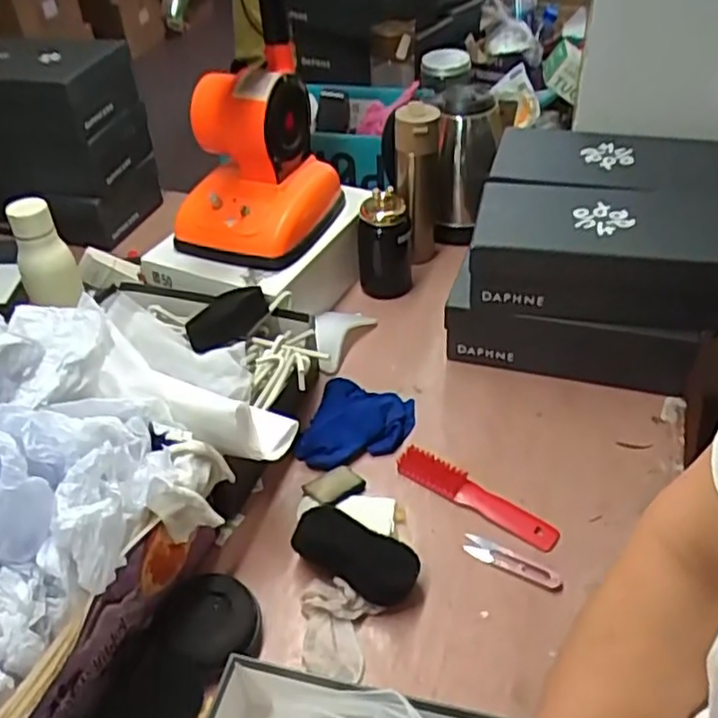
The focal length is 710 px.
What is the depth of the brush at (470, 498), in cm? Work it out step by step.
Edge pixels: (399, 456), (557, 542)
Physical size across the view: about 19.7 cm
Size in pixels = sqrt((557 - 399)^2 + (542 - 456)^2) = 180 px
Distance = focal length * physical size / size in pixels = 710 * 19.7 / 180 = 77.7 cm
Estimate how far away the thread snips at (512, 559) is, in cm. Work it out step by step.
Edge pixels: (465, 543), (562, 585)
Physical size across the view: about 10.7 cm
Size in pixels = sqrt((562 - 465)^2 + (585 - 543)^2) = 106 px
Distance = focal length * physical size / size in pixels = 710 * 10.7 / 106 = 71.7 cm
